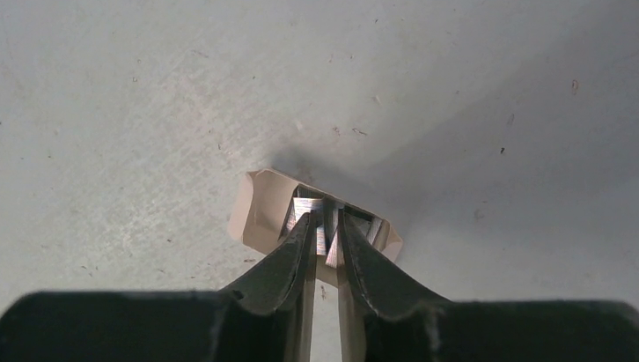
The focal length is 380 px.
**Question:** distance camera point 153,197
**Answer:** Roughly 0.181 m.

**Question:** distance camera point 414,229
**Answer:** Roughly 0.153 m.

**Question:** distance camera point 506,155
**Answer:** Roughly 0.134 m.

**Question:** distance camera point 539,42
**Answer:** Roughly 0.120 m.

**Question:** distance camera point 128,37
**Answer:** Roughly 0.156 m.

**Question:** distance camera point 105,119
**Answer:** Roughly 0.173 m.

